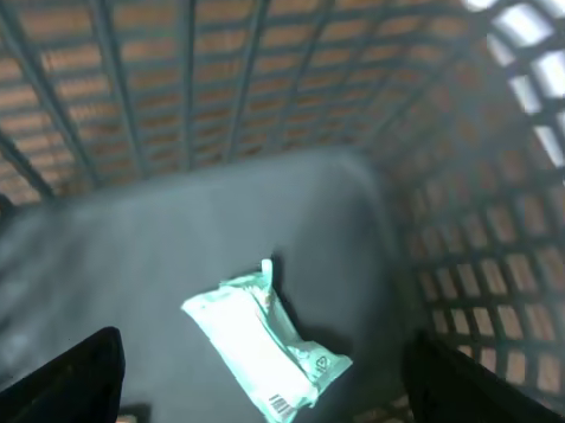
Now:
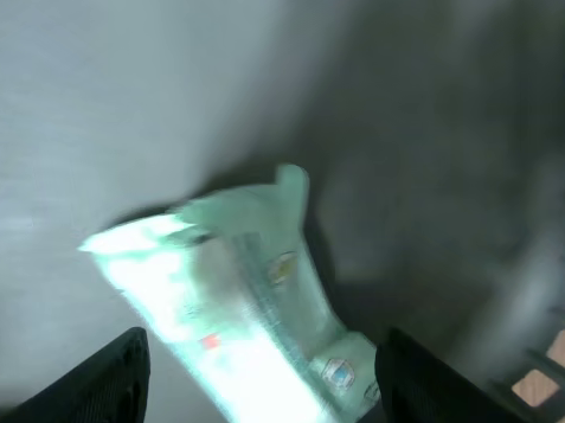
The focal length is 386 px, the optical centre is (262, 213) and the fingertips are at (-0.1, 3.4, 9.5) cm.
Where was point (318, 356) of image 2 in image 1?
[291, 345]
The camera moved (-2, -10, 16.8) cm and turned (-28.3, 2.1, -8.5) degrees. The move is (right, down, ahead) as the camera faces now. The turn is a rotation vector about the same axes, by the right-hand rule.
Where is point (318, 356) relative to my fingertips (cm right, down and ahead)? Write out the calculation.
Same point in image 1: (291, 345)
Lens distortion: small
Without the rotation = (291, 345) rotated by (28.3, -2.1, 8.5) degrees = (271, 151)
Parallax in y = 151 − 356 = -205 px
Pixels from centre = 151 − 213 = -62 px
Depth = (focal length × move down − pixels from centre × move ahead) ÷ parallax = (386 × (-10) − (-62) × 16.8) ÷ (-205) = (-3860 − (-1041.6)) ÷ (-205) = -2818.4 ÷ (-205) = 13.7 cm
Right of the camera = (x − centre x) × depth ÷ focal length = (318 − 262) × 13.7 ÷ 386 = 2.0 cm
Down from the camera = (y − centre y) × depth ÷ focal length = (356 − 213) × 13.7 ÷ 386 = 5.1 cm
From the fingertips = (right, down, depth) − fingertips = (2.0, 5.1, 13.7) − (-0.1, 3.4, 9.5) = (2.1, 1.7, 4.2) cm
Between the fingers? no
